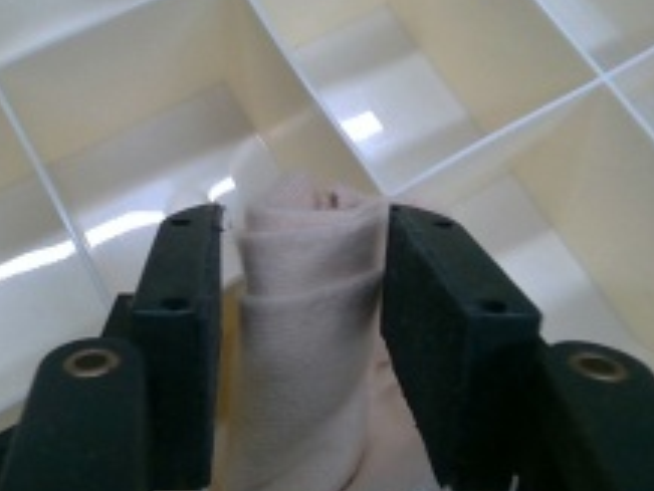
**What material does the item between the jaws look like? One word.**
Fabric

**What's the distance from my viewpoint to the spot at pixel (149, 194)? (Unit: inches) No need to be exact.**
Approx. 7 in

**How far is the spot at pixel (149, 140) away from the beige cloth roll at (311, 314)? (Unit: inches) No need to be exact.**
Approx. 4 in

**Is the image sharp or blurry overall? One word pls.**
Blurry

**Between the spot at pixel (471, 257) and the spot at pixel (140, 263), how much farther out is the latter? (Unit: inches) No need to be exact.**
Approx. 3 in

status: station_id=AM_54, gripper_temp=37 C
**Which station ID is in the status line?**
The station ID is AM_54.

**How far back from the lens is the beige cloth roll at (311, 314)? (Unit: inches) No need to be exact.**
Approx. 4 in

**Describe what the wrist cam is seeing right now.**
A black two-jaw gripper has a pale pinkish-beige rolled or folded piece of fabric between its fingers. Behind it is a glossy cream-colored tray split into compartments by thin walls. The compartments in view look mostly empty, with bright light reflecting off their surfaces.

